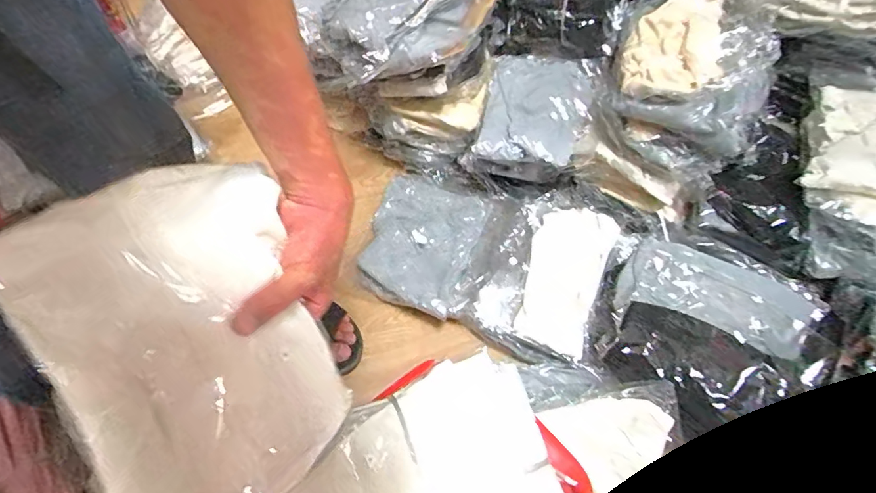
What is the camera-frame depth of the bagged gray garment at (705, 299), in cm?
71.4
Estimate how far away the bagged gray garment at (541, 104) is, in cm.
86.0
